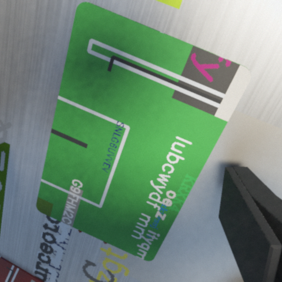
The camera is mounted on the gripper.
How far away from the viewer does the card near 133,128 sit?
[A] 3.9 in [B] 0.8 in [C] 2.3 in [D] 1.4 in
[A] 3.9 in
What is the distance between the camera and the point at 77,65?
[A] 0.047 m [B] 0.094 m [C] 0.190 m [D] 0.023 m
[B] 0.094 m
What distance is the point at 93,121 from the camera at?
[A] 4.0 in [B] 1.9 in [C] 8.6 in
[A] 4.0 in
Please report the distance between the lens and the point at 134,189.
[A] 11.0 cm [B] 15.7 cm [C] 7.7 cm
[A] 11.0 cm
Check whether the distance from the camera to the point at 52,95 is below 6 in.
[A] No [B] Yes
[B] Yes
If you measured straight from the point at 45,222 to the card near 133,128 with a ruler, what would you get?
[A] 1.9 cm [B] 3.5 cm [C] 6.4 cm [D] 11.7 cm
[C] 6.4 cm
